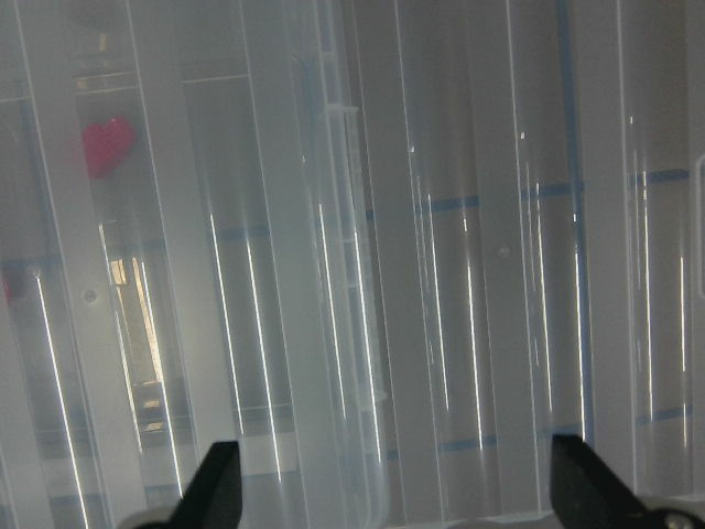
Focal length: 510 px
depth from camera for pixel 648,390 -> 20.2 inches
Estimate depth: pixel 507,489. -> 20.6 inches
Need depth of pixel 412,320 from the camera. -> 19.4 inches
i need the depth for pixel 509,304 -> 19.5 inches
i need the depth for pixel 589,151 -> 18.8 inches
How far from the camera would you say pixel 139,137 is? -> 17.7 inches
